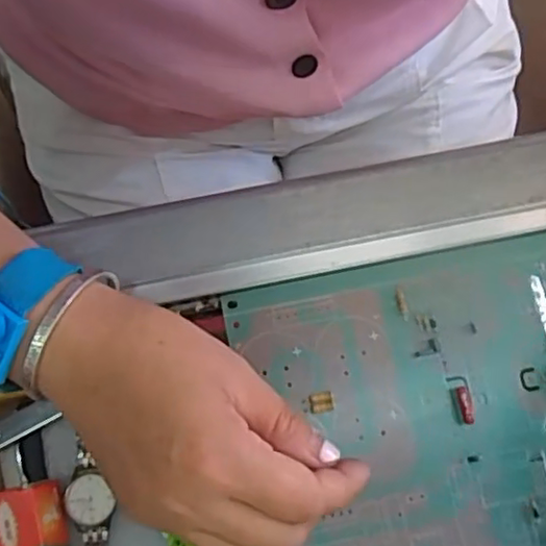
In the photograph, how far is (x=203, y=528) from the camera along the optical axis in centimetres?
23.4

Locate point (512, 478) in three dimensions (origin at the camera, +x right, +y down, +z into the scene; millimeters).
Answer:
(106, 91, 303)

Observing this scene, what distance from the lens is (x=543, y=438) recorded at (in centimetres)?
30.7

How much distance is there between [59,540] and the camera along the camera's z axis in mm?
353

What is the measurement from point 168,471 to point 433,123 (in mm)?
351

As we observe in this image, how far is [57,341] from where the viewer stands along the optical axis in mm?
243

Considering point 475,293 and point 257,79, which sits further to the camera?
point 257,79

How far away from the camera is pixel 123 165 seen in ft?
1.53

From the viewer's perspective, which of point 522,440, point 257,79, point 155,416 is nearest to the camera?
point 155,416

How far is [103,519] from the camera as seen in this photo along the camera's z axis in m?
0.36

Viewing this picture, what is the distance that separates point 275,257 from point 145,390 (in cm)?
10.3

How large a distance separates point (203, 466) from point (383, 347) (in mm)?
122

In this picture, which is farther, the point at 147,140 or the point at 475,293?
the point at 147,140

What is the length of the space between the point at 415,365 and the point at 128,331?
13.9 cm

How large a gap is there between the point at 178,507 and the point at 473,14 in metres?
0.38

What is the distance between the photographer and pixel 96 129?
47.6cm

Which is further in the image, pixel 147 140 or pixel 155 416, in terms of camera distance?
pixel 147 140

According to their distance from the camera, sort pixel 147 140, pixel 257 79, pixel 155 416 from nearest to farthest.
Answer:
pixel 155 416 < pixel 257 79 < pixel 147 140

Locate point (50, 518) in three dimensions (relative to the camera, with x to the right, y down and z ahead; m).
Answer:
(-0.118, 0.129, 0.348)

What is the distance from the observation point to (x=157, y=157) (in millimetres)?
467

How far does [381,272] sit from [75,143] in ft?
0.90

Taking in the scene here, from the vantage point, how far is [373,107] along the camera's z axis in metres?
0.45

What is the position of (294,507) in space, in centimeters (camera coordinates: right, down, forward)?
(0.7, 8.2, 23.4)
